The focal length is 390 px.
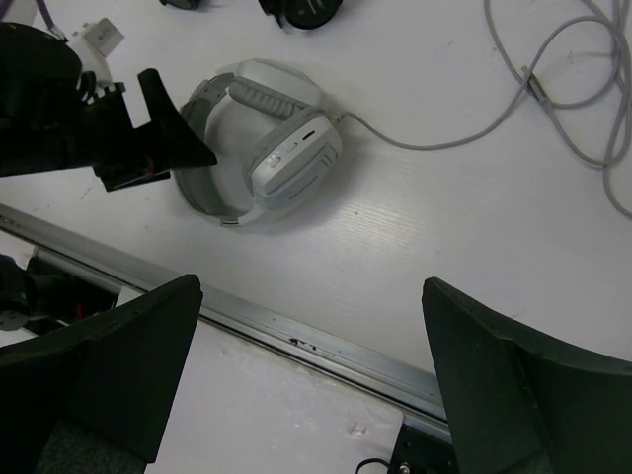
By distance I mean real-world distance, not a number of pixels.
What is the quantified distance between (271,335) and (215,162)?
21.4 cm

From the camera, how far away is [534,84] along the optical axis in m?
0.374

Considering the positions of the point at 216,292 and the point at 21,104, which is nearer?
the point at 21,104

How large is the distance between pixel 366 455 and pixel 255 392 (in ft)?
0.465

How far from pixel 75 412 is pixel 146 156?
370 millimetres

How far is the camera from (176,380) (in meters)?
0.126

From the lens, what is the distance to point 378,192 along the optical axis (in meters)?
0.428

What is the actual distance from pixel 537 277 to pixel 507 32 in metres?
0.253

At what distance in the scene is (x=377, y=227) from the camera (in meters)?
0.424

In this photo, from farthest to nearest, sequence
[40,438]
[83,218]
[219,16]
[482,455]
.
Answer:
[83,218] > [219,16] > [482,455] > [40,438]

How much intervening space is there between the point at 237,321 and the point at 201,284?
7.0 cm

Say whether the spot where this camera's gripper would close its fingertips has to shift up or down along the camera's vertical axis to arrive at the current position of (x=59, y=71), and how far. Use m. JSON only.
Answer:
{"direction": "up", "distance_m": 0.146}

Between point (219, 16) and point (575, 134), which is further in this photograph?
point (219, 16)

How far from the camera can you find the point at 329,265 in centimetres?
43.9

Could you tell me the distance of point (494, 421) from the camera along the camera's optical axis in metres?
0.087

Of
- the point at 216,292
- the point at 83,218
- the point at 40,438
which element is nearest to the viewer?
the point at 40,438

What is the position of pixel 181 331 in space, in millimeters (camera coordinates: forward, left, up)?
(130, 48, -33)

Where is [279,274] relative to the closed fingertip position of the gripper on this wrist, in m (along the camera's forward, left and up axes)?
(0.312, 0.047, -0.028)

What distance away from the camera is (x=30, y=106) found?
0.292 metres

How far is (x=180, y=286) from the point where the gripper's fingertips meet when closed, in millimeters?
47

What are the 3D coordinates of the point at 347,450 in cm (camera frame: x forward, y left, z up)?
(40.3, -2.3, -22.7)

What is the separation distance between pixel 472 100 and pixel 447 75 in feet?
0.130

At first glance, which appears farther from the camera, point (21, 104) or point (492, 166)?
point (492, 166)

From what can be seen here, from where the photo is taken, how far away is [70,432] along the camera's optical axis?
2.93 inches

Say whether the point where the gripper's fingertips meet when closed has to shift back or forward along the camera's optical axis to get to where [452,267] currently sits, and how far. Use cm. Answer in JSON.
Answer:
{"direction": "forward", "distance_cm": 24.2}

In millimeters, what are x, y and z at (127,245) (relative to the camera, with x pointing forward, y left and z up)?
(552, 282, -16)

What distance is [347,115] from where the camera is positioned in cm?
45.0
